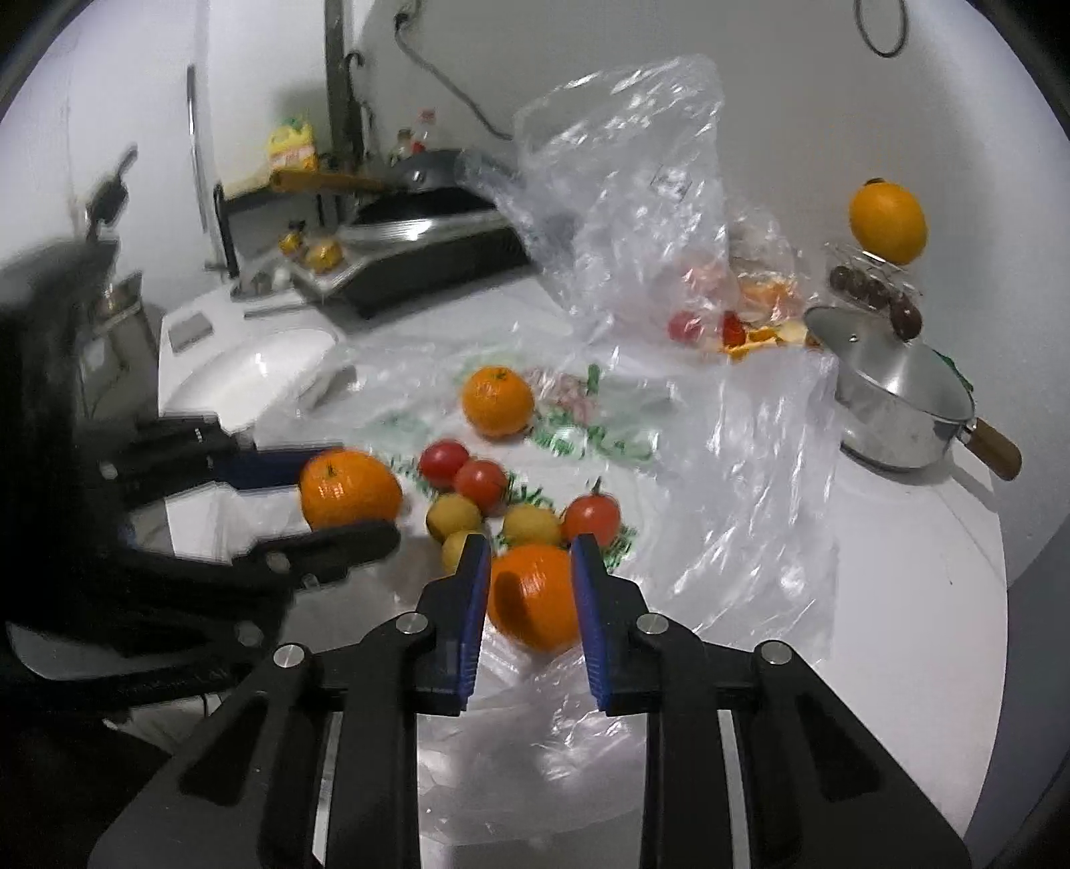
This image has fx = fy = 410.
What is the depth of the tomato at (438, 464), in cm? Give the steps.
Physical size ≈ 2.6 cm
Endpoints: (428, 481), (455, 441)
Apparent size = √((455 - 428)² + (481 - 441)²) = 48 px
Distance = focal length · physical size / apparent size = 410 · 2.6 / 48 = 22.2 cm
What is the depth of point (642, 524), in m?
0.20
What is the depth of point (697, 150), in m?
0.27
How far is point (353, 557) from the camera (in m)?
0.13
